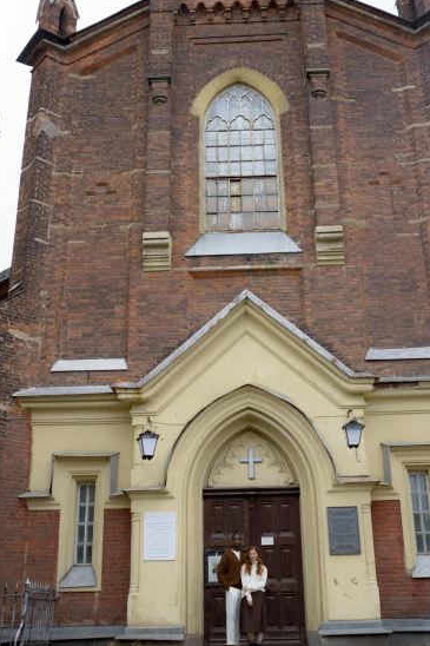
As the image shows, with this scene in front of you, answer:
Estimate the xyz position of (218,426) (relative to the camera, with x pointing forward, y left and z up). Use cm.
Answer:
(1305, -6, -170)

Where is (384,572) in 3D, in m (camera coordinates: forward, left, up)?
(12.66, -2.73, -4.00)

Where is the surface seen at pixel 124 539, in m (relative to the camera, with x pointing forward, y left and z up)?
(13.07, 1.49, -3.56)

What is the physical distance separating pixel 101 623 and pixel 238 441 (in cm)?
365

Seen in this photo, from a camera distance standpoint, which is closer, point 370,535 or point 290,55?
point 370,535

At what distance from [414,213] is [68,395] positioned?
7375 mm

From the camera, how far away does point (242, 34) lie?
16707 mm

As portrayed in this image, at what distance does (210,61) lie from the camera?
54.3 ft

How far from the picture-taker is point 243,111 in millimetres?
16458

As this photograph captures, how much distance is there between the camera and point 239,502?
43.4 ft

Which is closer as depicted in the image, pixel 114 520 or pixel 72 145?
pixel 114 520

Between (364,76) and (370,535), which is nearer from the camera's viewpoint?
(370,535)

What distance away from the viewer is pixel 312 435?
12783mm

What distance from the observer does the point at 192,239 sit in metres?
15.1

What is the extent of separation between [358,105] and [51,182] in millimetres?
6500

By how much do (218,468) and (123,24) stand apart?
9922 millimetres

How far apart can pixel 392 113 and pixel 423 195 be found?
2045 millimetres

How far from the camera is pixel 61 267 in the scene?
49.8 feet

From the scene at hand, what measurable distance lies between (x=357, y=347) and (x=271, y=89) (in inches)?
235

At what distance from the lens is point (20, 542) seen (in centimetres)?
1305

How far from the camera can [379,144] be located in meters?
15.8
